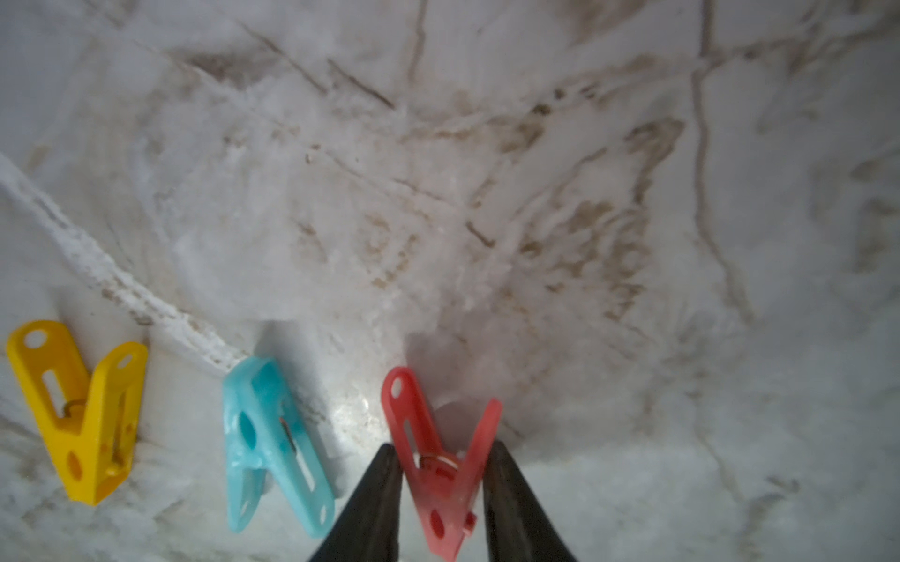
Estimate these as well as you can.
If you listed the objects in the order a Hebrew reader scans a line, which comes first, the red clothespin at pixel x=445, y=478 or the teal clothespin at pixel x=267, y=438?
the red clothespin
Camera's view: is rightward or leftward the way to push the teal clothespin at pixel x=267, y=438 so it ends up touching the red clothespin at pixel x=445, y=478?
rightward
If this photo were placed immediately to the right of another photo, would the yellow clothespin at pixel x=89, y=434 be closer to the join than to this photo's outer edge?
yes
